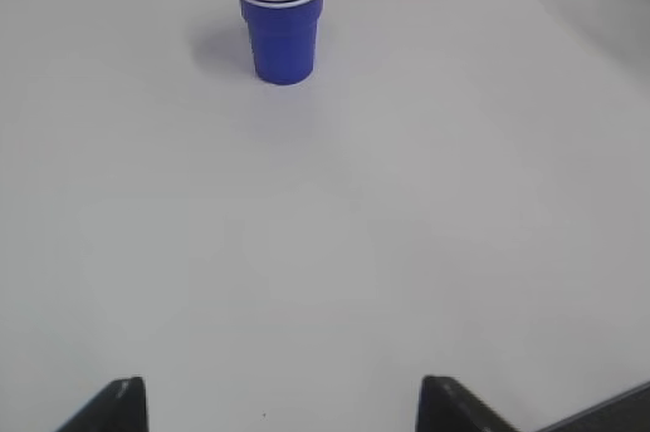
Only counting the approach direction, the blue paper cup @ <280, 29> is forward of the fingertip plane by 0.394 meters.
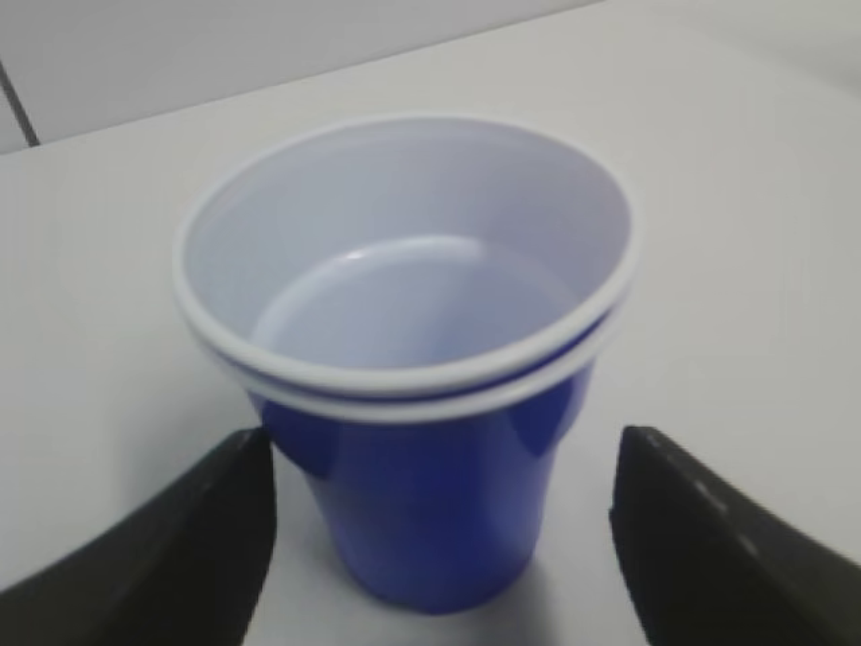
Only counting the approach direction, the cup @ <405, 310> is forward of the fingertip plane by 0.030 meters.
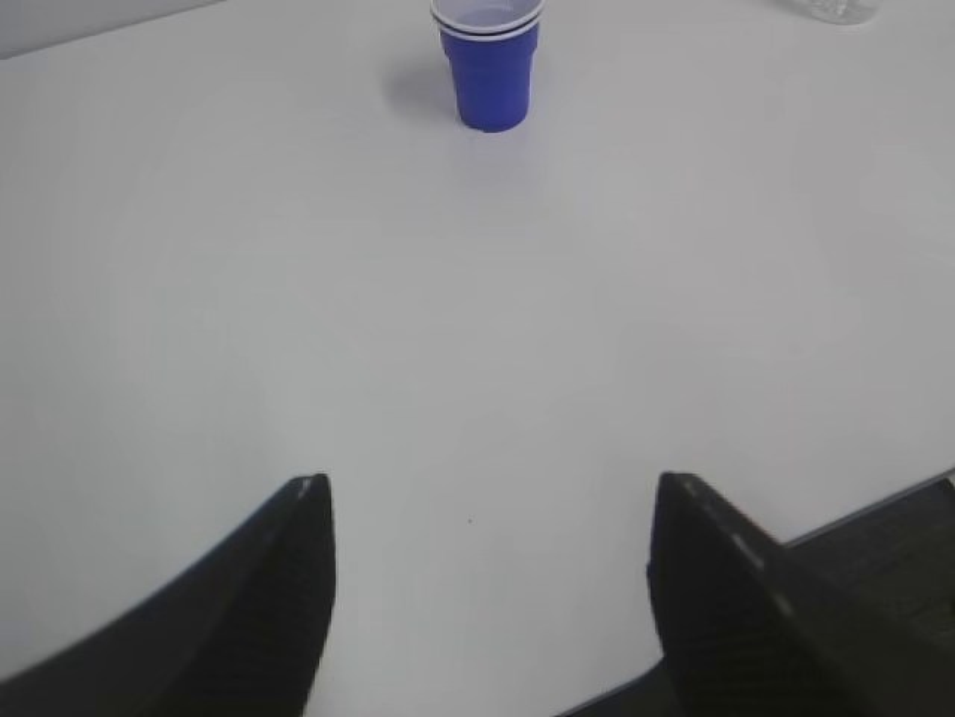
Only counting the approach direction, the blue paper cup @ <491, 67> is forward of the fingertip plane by 0.397 meters.
